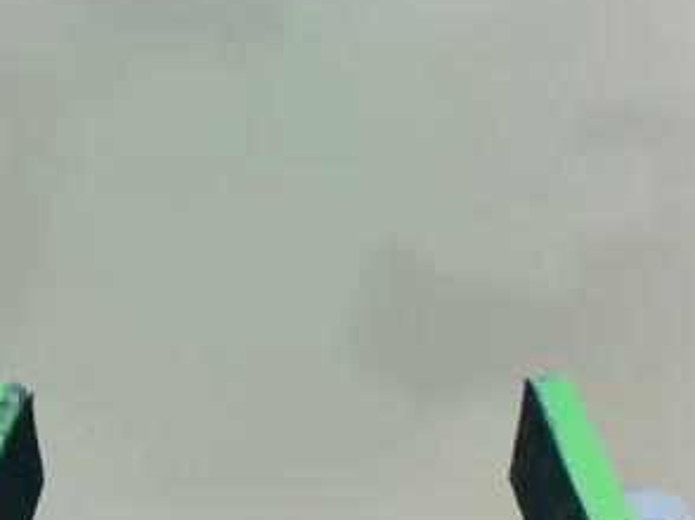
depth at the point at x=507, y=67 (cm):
35.8
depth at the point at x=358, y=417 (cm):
34.2
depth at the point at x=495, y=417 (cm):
34.6
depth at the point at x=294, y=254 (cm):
34.5
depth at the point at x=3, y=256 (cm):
33.6
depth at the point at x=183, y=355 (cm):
33.9
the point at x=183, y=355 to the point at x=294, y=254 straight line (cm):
6.1
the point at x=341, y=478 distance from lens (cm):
34.0
